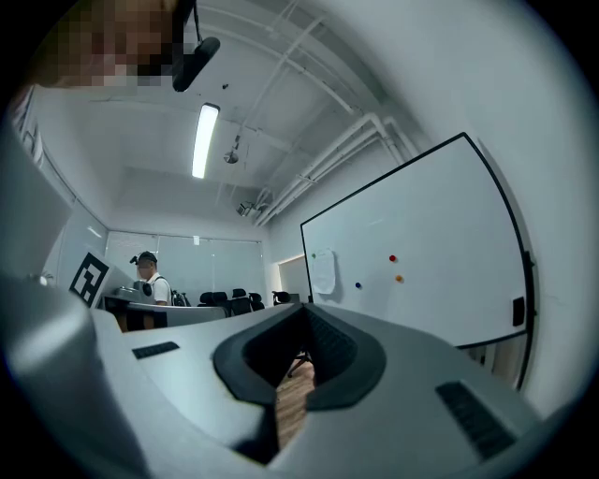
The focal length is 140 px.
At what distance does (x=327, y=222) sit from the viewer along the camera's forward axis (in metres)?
0.959

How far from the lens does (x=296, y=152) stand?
2.498 metres

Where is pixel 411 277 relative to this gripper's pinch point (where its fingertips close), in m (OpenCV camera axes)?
(0.500, 0.128, 0.431)

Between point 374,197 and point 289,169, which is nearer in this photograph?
point 374,197

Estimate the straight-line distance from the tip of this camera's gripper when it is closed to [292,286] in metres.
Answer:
3.185

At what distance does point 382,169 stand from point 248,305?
130.40 inches

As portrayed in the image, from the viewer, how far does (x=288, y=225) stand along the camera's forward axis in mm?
3164

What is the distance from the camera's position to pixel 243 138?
211.8cm

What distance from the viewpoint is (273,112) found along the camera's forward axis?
1744mm

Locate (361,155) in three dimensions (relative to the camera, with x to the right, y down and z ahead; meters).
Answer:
(0.865, -1.198, 1.818)

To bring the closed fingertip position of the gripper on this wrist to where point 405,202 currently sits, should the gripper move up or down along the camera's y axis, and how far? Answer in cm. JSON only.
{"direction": "up", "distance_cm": 22.2}

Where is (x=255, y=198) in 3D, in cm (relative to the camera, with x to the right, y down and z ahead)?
(-132.9, -110.5, 384.8)

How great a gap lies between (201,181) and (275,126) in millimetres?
2376

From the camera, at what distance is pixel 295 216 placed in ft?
9.816

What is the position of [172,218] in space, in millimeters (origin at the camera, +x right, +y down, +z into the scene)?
(-2837, -416, 2439)

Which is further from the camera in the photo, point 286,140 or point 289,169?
point 289,169

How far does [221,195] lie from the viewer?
3273 mm

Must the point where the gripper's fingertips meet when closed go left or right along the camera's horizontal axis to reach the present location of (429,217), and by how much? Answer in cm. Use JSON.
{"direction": "right", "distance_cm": 56.5}

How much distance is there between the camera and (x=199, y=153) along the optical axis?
1466 mm

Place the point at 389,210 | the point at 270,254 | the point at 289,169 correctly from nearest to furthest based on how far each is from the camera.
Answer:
the point at 389,210 → the point at 289,169 → the point at 270,254

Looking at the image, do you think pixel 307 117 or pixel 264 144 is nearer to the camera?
pixel 307 117

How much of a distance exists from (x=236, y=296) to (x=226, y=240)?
4.217 ft

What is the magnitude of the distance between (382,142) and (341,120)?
87.6cm

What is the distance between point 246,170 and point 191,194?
1.489m

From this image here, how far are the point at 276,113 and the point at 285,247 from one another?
257.7cm

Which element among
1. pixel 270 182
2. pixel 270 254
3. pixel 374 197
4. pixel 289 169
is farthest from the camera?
pixel 270 254

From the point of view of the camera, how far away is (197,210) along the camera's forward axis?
2828 millimetres
